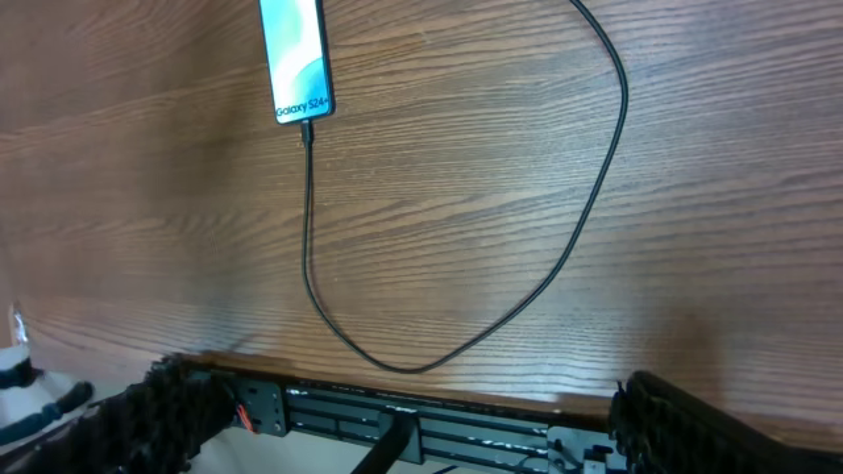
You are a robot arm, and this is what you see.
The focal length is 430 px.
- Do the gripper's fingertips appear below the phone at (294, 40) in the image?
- Yes.
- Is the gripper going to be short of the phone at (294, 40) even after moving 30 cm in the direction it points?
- Yes.
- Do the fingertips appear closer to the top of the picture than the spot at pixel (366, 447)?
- Yes.
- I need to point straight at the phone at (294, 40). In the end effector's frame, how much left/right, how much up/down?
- Go 5.2 in left and 2.8 in up.
